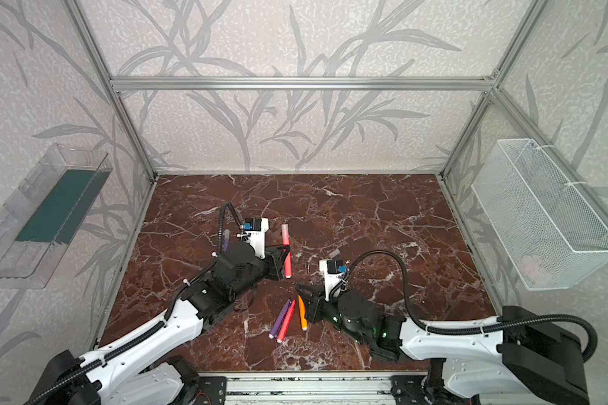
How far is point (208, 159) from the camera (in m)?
1.226
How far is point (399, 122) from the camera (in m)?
1.115
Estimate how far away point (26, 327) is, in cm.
68.8
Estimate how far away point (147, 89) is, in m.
1.001
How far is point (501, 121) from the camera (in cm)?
97.7
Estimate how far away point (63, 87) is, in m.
0.796
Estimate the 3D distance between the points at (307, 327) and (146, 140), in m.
0.865
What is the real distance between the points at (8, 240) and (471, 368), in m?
0.954
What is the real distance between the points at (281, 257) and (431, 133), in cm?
78.6
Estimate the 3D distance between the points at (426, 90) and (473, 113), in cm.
19.5
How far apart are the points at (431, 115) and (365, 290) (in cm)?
65.2
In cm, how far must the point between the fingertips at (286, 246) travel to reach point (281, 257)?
3.7
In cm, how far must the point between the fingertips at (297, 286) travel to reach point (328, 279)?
10.9
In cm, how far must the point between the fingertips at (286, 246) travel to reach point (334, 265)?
13.8
